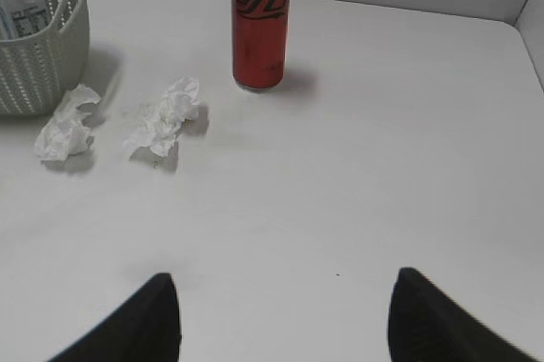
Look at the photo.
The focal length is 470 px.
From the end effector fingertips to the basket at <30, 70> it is 0.391 m.
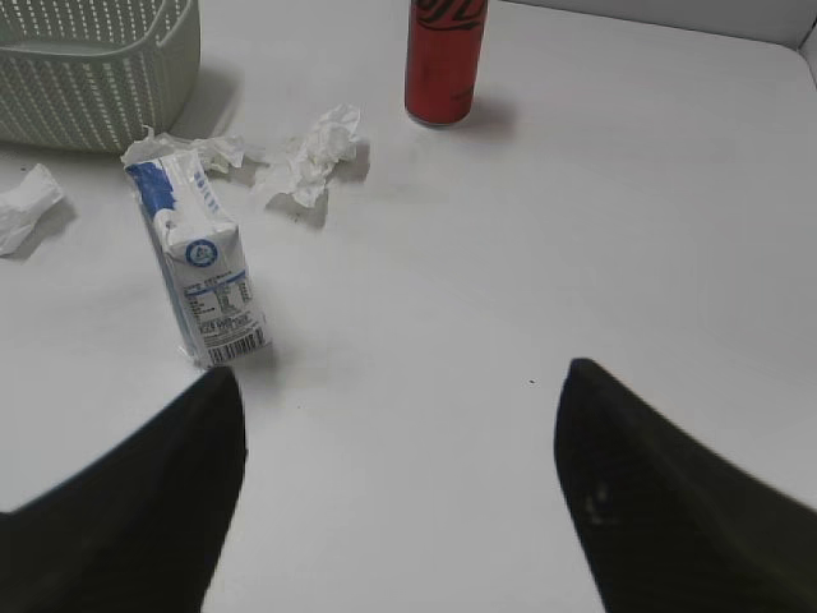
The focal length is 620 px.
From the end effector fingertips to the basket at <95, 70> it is 0.377 m.
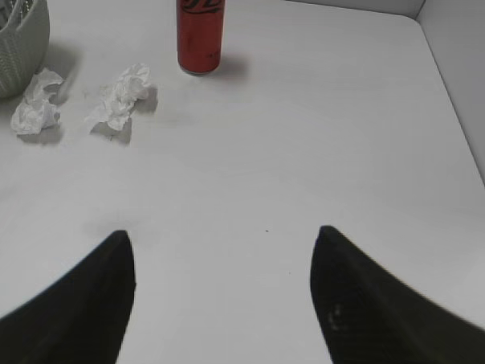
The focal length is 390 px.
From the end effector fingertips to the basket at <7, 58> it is 0.394 m.
